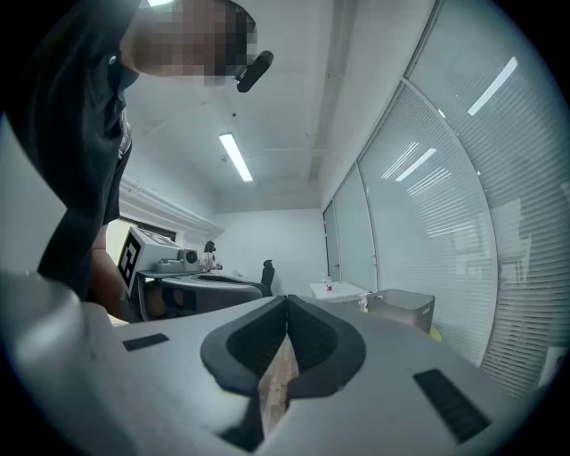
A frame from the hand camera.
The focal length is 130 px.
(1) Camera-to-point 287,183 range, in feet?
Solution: 12.6 feet
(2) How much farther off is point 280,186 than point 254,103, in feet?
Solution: 7.1 feet
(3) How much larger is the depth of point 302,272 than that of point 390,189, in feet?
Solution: 7.3 feet
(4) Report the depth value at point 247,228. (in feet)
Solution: 11.7 feet
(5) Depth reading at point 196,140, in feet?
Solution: 6.8 feet
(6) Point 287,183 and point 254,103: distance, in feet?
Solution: 7.7 feet
